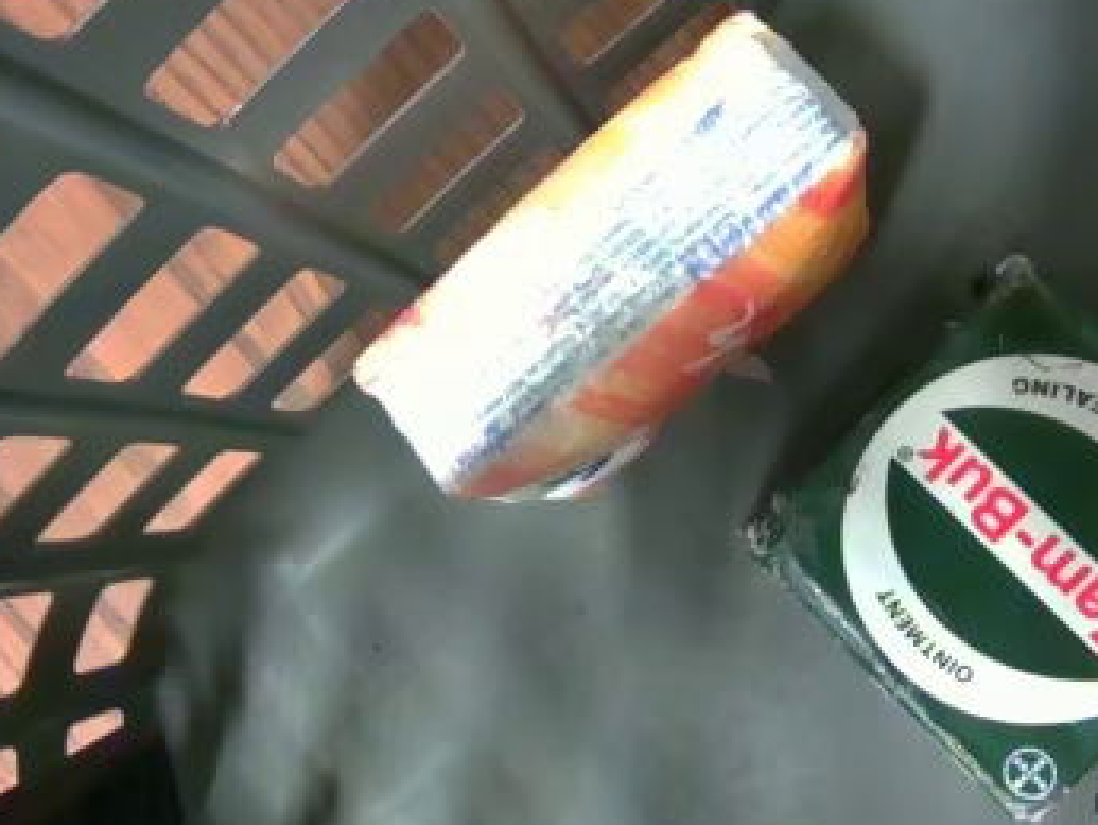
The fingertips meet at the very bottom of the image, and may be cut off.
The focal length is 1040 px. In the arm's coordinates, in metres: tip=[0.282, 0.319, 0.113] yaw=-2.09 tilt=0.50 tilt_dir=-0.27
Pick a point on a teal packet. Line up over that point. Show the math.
Teal packet: pixel (1039, 536)
Where the gripper would land: (693, 627)
Error right in the picture ≈ 0.054 m
Error up in the picture ≈ 0.019 m
Picture right, in the arm's axes = (cos(yaw), sin(yaw)) = (cos(-2.09), sin(-2.09)) = (-0.496, -0.868)
Picture up, in the arm's axes = (-sin(yaw), cos(yaw)) = (0.868, -0.496)
Move = error right × picture right + error up × picture up = 0.054 × (-0.496, -0.868) + 0.019 × (0.868, -0.496) = (-0.010, -0.056) m
Goal = tip + move = (0.282, 0.319) + (-0.010, -0.056) = (0.272, 0.263) m
Length of the move = √((-0.010)² + (-0.056)²) = 0.057 m
Lined up before moving (within 0.02 m)? 0.057 ≥ 0.02, so no
